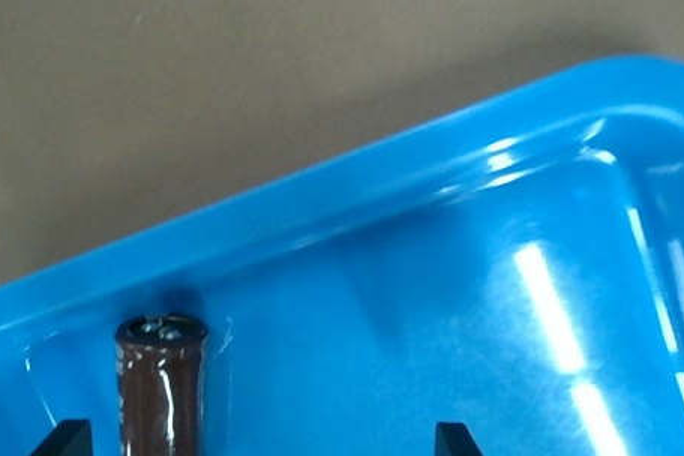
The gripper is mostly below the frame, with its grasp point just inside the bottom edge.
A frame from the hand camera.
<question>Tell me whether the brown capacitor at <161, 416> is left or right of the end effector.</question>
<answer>Left</answer>
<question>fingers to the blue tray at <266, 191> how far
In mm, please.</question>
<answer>Around 74 mm</answer>
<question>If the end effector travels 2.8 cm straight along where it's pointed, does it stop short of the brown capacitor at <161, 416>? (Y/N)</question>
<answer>N</answer>
